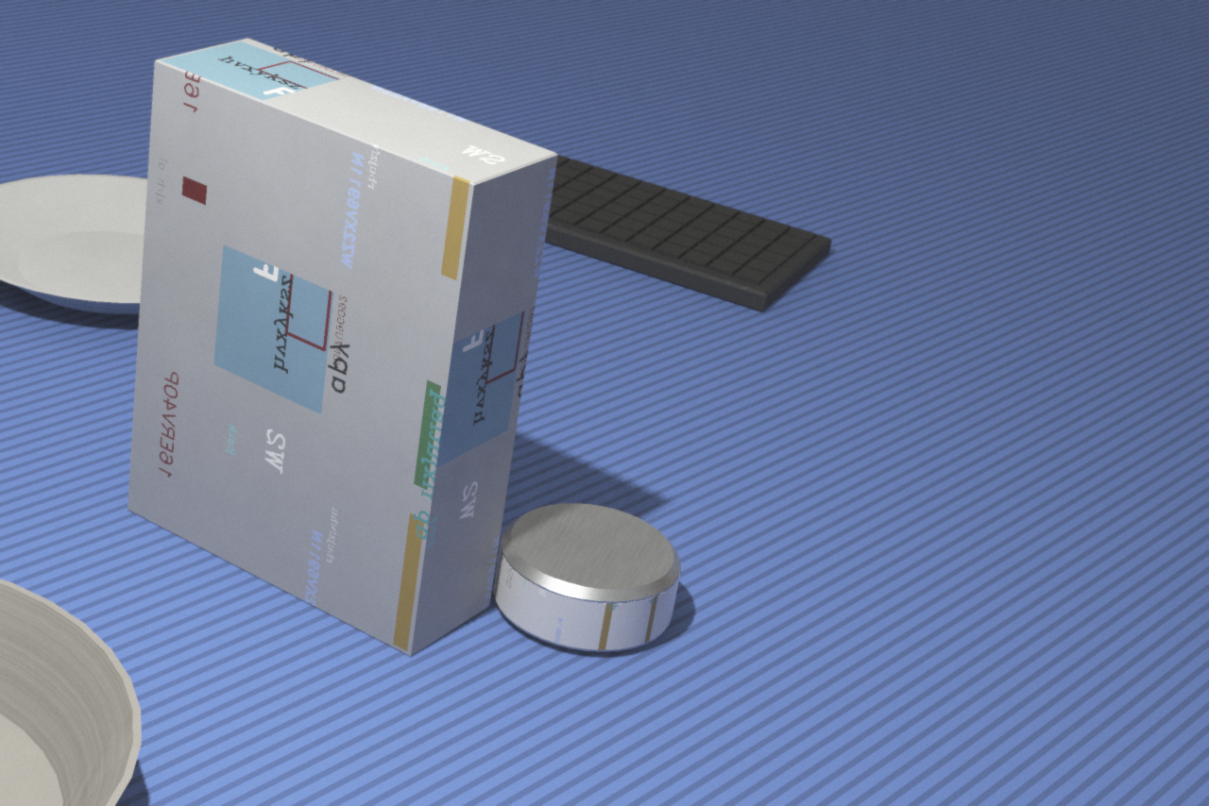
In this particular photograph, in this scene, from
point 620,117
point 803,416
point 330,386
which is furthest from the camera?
point 620,117

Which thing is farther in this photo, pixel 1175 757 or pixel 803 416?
pixel 803 416

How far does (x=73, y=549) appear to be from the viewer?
968mm

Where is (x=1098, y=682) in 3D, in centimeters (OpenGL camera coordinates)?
(23.7, -13.4, -100.2)

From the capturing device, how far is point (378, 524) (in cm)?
91.8

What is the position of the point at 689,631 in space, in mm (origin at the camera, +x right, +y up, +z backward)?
(40, -108, -987)

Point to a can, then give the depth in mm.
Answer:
(587, 578), 948 mm

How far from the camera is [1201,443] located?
1.267 m

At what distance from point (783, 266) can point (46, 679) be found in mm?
674

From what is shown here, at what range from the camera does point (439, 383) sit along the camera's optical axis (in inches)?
34.40

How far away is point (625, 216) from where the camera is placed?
4.649 feet

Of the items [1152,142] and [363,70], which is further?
[1152,142]

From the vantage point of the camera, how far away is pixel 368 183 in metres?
0.862

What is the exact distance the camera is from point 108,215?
129.8cm

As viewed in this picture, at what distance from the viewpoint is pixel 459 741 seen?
88.1cm

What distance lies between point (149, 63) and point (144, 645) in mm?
788

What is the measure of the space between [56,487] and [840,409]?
0.460 metres

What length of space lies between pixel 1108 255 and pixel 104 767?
970 millimetres
